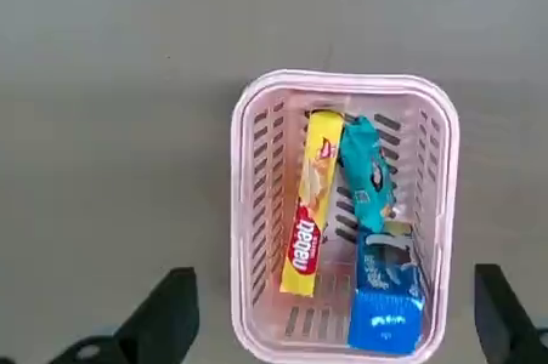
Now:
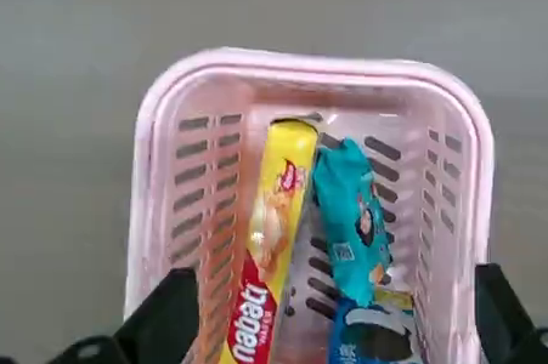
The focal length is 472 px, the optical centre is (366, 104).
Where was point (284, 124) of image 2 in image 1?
[320, 113]
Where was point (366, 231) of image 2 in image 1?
[377, 181]
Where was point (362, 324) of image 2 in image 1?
[377, 244]
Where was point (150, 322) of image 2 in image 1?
on the gripper
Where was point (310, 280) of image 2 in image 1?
[337, 217]
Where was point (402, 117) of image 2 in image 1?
[401, 99]
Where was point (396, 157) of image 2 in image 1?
[397, 128]
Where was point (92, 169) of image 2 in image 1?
[175, 143]
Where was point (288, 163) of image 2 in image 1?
[325, 140]
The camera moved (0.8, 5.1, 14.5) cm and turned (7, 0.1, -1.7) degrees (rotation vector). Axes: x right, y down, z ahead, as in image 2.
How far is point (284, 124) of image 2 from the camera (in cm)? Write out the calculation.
Same point in image 1: (320, 113)
Lens distortion: small
Without the rotation = (320, 113) rotated by (-7, -0.1, 1.7) degrees = (318, 170)
Disparity in y = 170 − 124 = 46 px
Pixels from centre = 170 − 104 = 66 px
Depth = (focal length × move down − pixels from centre × move ahead) ÷ disparity = (472 × 5.1 − 66 × 14.5) ÷ 46 = (2407.2 − 957) ÷ 46 = 1450.2 ÷ 46 = 31.5 cm
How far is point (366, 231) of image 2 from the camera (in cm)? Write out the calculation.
Same point in image 1: (377, 181)
Lens distortion: small
Without the rotation = (377, 181) rotated by (-7, -0.1, 1.7) degrees = (373, 242)
Disparity in y = 242 − 231 = 11 px
Pixels from centre = 242 − 104 = 138 px
Depth = (focal length × move down − pixels from centre × move ahead) ÷ disparity = (472 × 5.1 − 138 × 14.5) ÷ 11 = (2407.2 − 2001) ÷ 11 = 406.2 ÷ 11 = 36.9 cm
